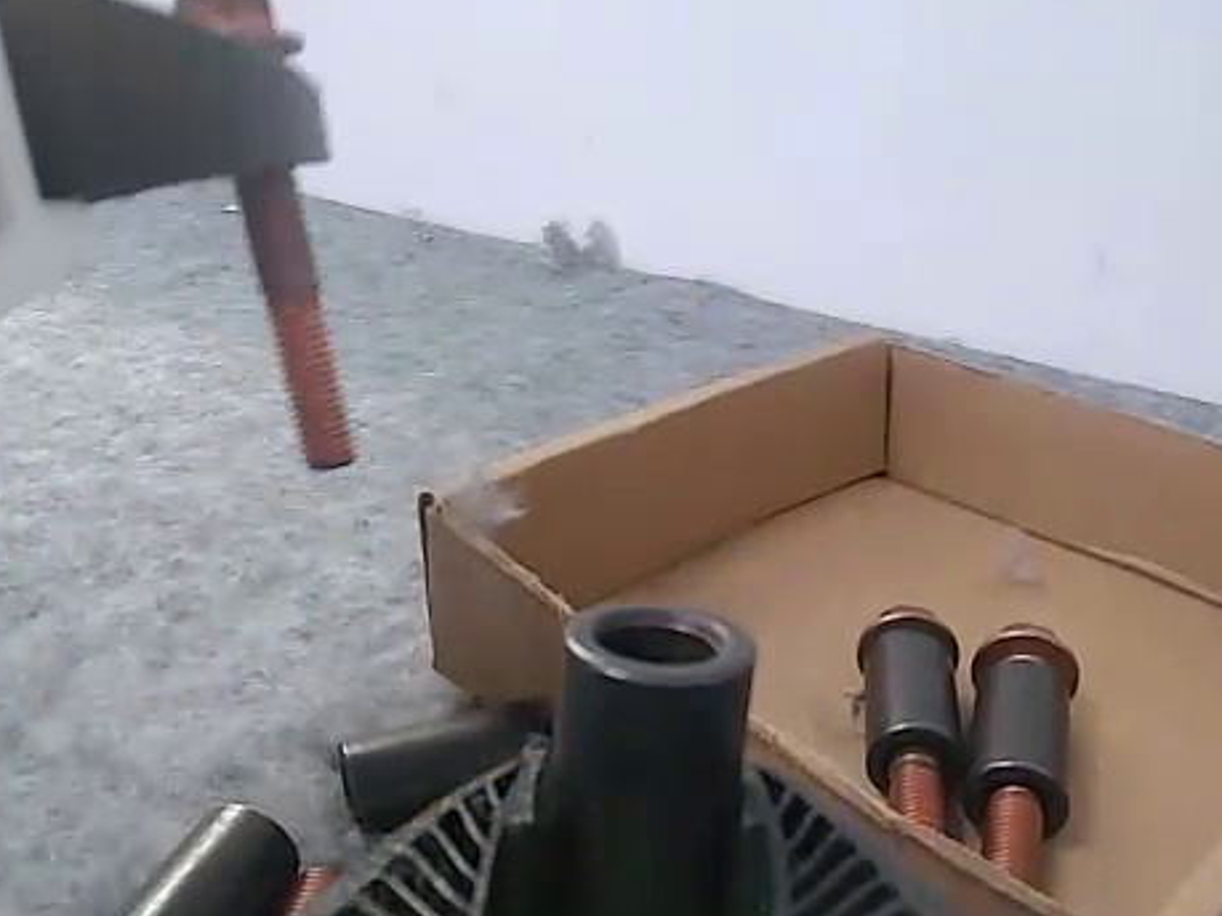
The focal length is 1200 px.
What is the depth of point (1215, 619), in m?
0.282
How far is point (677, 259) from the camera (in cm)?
50.7
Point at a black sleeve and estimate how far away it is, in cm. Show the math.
Pixel: (642, 784)
Edge pixels: (536, 794), (740, 812)
Size in pixels = √((740 - 536)² + (812 - 794)²) = 205 px
Real size ≈ 1.9 cm
Depth = focal length · real size / size in pixels = 1200 · 1.9 / 205 = 11.1 cm
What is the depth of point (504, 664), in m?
0.224
